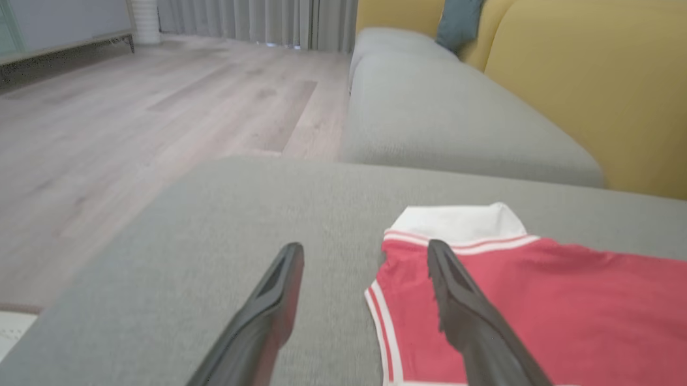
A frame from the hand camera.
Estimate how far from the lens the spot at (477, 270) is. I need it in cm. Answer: It's 27.2 cm away.
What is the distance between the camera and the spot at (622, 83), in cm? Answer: Close to 69.6 cm.
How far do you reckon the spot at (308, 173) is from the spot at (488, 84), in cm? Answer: About 93.9 cm apart.
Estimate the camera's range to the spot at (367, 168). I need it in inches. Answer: Maybe 18.5 in.
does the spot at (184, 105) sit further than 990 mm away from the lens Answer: yes
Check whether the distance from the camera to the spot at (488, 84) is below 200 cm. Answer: yes
